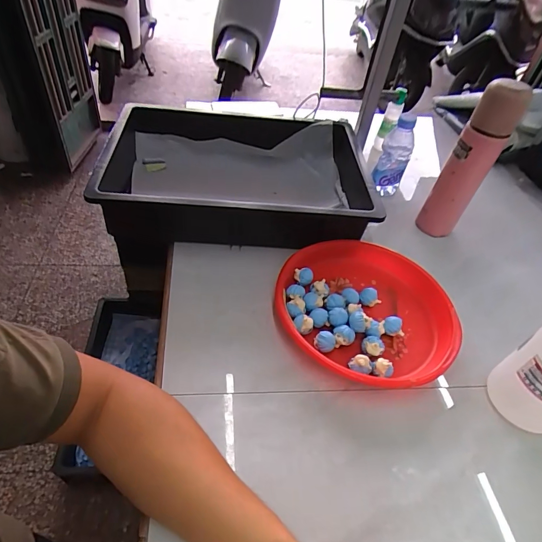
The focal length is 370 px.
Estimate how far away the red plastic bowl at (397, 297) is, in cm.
54.6
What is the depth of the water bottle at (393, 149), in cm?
70.9
